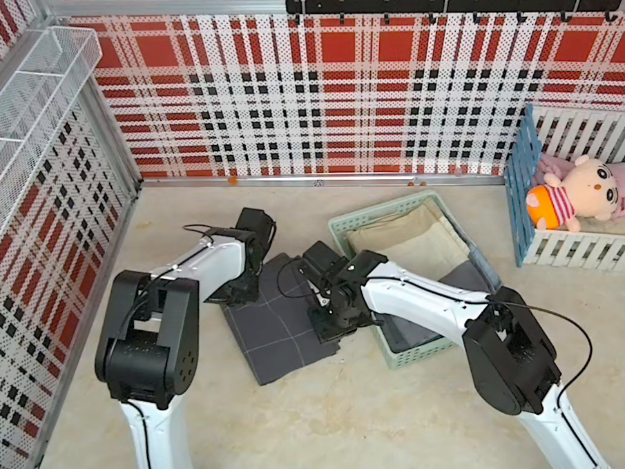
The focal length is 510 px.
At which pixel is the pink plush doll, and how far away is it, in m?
(571, 190), 0.986 m
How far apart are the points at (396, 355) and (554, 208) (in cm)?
42.6
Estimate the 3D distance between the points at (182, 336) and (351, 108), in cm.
74.1
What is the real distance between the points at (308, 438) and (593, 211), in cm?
68.7
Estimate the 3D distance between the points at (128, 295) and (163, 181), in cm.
80.8
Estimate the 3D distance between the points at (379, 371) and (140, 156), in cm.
78.0
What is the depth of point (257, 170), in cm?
128.3
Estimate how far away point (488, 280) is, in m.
0.946
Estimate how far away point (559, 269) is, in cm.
107.0
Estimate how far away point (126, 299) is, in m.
0.550
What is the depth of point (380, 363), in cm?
93.5
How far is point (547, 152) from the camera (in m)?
1.173
